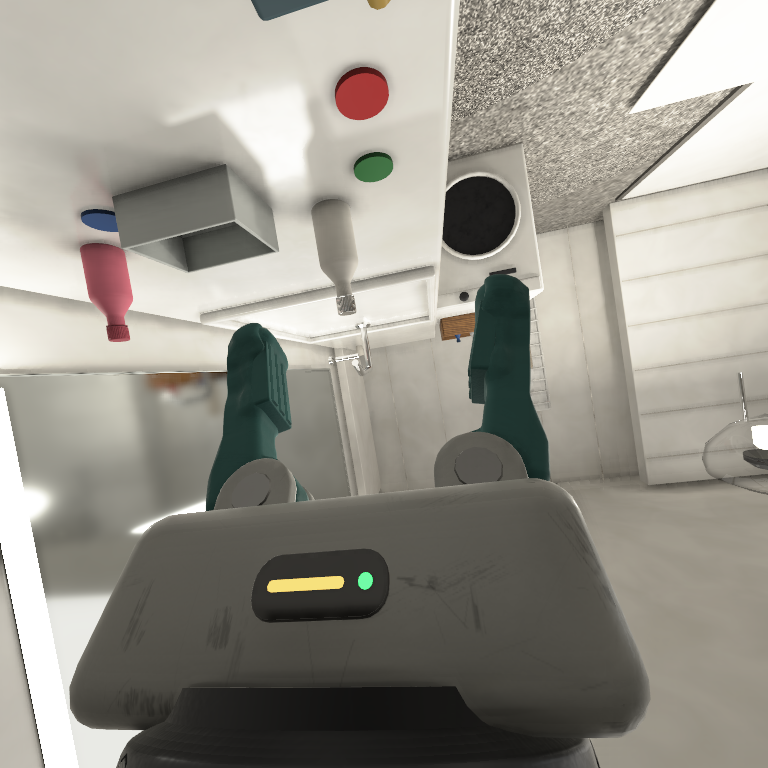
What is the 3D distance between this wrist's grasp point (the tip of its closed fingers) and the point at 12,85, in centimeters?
41.7

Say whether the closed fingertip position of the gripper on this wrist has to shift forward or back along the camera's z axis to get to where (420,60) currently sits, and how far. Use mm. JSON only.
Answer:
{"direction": "forward", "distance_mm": 190}

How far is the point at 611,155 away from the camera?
2.11 meters

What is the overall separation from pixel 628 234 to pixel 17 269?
3770mm

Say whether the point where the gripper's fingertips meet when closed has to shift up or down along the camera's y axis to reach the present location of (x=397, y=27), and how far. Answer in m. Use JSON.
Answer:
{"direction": "up", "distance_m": 0.284}

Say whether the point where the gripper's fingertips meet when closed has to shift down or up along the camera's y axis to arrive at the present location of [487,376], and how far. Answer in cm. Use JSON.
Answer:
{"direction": "down", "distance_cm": 2.1}

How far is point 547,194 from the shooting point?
8.224ft

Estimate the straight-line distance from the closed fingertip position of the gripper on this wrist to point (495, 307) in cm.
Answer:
4.4

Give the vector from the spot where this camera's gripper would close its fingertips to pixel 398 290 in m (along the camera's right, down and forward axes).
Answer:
(0.057, -0.318, 1.056)

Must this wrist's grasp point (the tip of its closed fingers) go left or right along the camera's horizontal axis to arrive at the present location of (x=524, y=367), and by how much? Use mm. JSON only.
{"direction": "right", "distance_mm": 39}

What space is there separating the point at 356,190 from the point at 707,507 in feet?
11.46

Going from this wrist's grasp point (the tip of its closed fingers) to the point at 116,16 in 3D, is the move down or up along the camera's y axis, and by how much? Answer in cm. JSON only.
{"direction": "up", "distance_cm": 24.9}

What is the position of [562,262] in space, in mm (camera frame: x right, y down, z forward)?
(1822, -1240, 3298)

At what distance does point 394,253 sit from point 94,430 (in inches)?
33.75

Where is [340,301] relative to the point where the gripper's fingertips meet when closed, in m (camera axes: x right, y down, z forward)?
(-0.069, -0.115, 0.419)

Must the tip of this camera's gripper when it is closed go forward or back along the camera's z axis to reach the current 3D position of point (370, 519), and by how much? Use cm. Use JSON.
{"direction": "back", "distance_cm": 7.3}

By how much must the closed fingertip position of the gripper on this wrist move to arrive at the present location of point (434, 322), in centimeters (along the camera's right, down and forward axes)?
(34.8, -39.7, 208.2)

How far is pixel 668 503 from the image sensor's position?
266.6 cm

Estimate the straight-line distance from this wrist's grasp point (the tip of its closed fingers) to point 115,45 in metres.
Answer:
0.35

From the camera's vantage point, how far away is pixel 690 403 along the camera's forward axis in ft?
9.31
